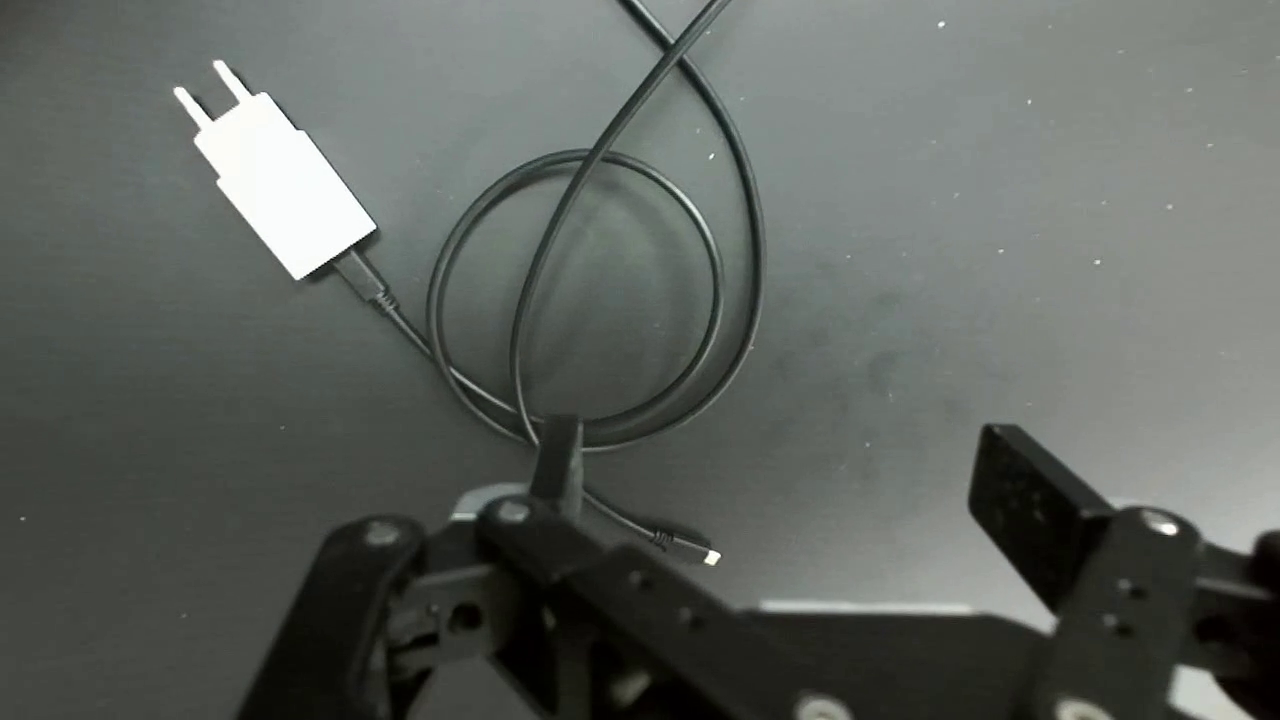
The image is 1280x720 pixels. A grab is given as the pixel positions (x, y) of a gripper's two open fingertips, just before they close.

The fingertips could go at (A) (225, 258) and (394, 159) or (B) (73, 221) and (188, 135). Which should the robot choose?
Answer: A

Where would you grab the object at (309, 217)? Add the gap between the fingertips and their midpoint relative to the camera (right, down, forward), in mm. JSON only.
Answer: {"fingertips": [[216, 209], [333, 125]], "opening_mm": 62, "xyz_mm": [-156, -83, 311]}

